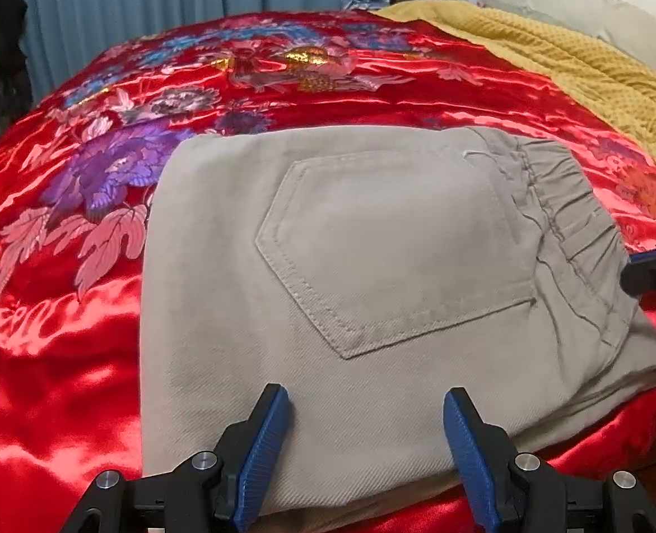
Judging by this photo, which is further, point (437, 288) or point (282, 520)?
point (437, 288)

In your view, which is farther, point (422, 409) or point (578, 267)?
point (578, 267)

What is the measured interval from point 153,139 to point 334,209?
0.264 meters

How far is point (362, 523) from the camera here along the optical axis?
96mm

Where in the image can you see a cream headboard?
[622, 19]

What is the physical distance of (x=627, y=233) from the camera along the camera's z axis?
21.6 cm

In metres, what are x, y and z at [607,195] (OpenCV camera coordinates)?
(0.279, -0.082, 0.257)

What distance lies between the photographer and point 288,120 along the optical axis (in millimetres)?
327

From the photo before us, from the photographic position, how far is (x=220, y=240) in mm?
149

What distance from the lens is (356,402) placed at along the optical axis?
0.366ft

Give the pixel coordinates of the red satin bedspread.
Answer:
[32,361]

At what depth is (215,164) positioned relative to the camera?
6.80 inches

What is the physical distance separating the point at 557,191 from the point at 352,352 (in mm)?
151

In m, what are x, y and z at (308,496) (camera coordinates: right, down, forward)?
(-0.008, 0.071, 0.089)

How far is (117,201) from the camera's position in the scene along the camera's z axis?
0.237 meters

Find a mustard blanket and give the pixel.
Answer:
(566,64)

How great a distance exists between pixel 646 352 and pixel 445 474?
5.57 inches

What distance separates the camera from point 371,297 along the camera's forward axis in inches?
5.24

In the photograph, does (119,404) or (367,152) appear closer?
(119,404)

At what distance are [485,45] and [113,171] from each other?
942 millimetres
